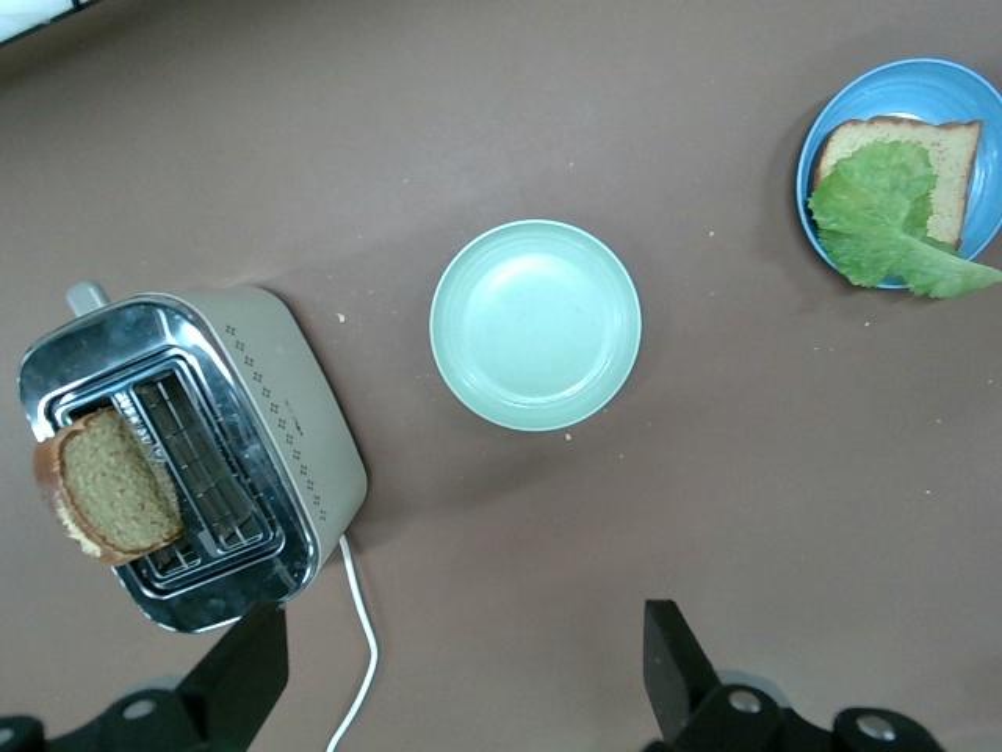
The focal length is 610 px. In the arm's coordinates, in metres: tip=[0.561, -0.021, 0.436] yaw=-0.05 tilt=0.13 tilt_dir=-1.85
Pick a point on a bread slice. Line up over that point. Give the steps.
Bread slice: at (113, 497)
Going straight down, the gripper lands at: (509, 350)
Offset right in the image ≈ -0.270 m
Offset up in the image ≈ -0.066 m
Image right, in the arm's axes = (cos(yaw), sin(yaw)) = (cos(-0.05), sin(-0.05)) = (0.999, -0.050)
Image up, in the arm's axes = (-sin(yaw), cos(yaw)) = (0.050, 0.999)
Move = offset right × image right + offset up × image up = -0.270 × (0.999, -0.050) + (-0.066) × (0.050, 0.999) = (-0.273, -0.052) m
New position = tip + move = (0.561, -0.021) + (-0.273, -0.052) = (0.288, -0.073) m
Length of the move = √((-0.273)² + (-0.052)²) = 0.278 m
Lined up to begin with (within 0.02 m)? 0.278 ≥ 0.02, so no
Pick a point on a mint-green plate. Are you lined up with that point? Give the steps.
Mint-green plate: at (534, 306)
Going straight down, the gripper lands at: (509, 350)
Offset right in the image ≈ 0.025 m
Offset up in the image ≈ 0.042 m
Image right, in the arm's axes = (cos(yaw), sin(yaw)) = (cos(-0.05), sin(-0.05)) = (0.999, -0.050)
Image up, in the arm's axes = (-sin(yaw), cos(yaw)) = (0.050, 0.999)
Move = offset right × image right + offset up × image up = 0.025 × (0.999, -0.050) + 0.042 × (0.050, 0.999) = (0.027, 0.041) m
New position = tip + move = (0.561, -0.021) + (0.027, 0.041) = (0.588, 0.020) m
Length of the move = √(0.027² + 0.041²) = 0.049 m
Lined up (within 0.02 m)? 0.049 ≥ 0.02, so no
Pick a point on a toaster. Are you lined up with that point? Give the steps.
Toaster: at (213, 375)
Going straight down, the gripper lands at: (509, 350)
Offset right in the image ≈ -0.202 m
Offset up in the image ≈ 0.015 m, ignoring height (the point only appears below the landing spot because of the viewpoint)
Image right, in the arm's axes = (cos(yaw), sin(yaw)) = (cos(-0.05), sin(-0.05)) = (0.999, -0.050)
Image up, in the arm's axes = (-sin(yaw), cos(yaw)) = (0.050, 0.999)
Move = offset right × image right + offset up × image up = -0.202 × (0.999, -0.050) + 0.015 × (0.050, 0.999) = (-0.201, 0.025) m
New position = tip + move = (0.561, -0.021) + (-0.201, 0.025) = (0.360, 0.004) m
Length of the move = √((-0.201)² + 0.025²) = 0.203 m
Lined up (within 0.02 m)? 0.203 ≥ 0.02, so no
